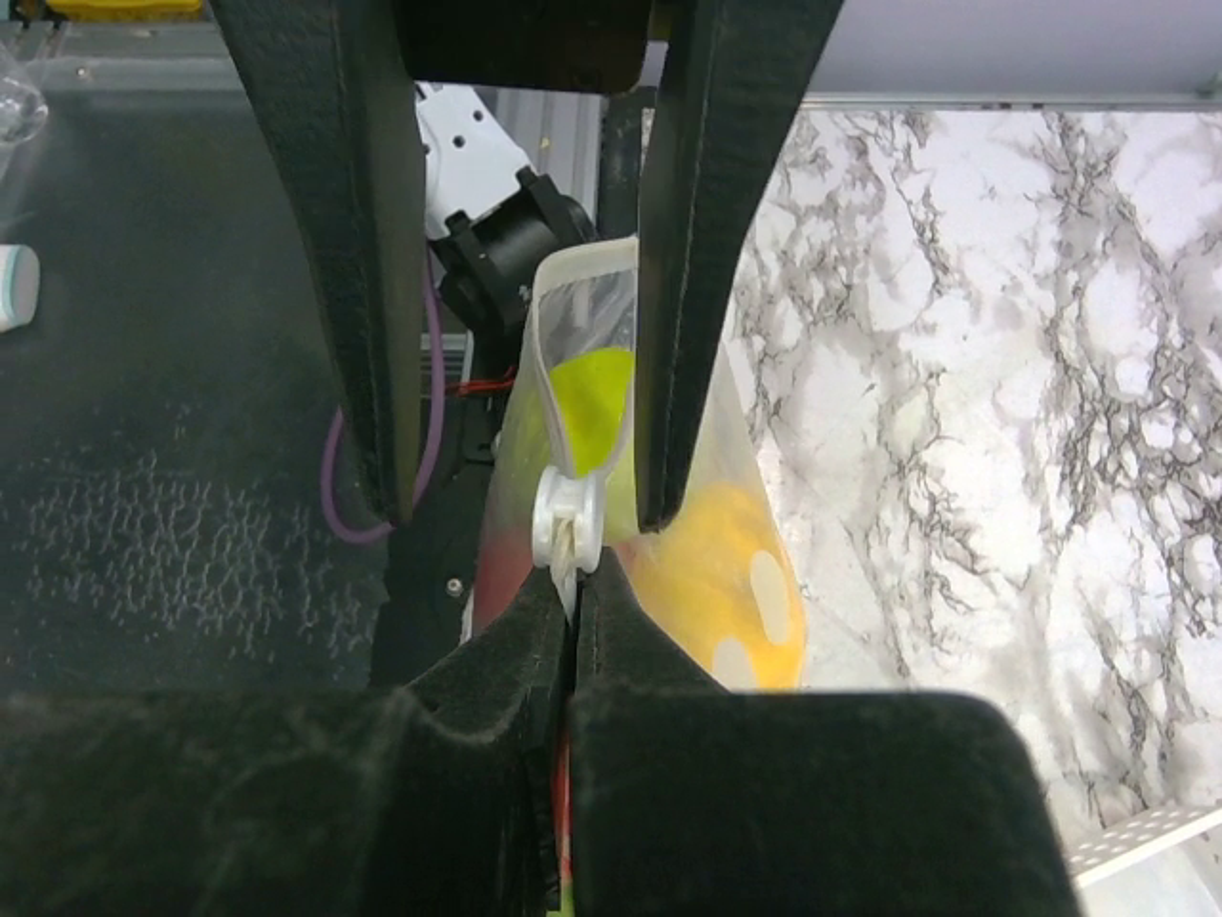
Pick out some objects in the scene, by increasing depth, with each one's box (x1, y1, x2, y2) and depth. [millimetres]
1. white plastic basket: [1067, 806, 1222, 917], 409 mm
2. white bottle cap: [0, 245, 40, 332], 575 mm

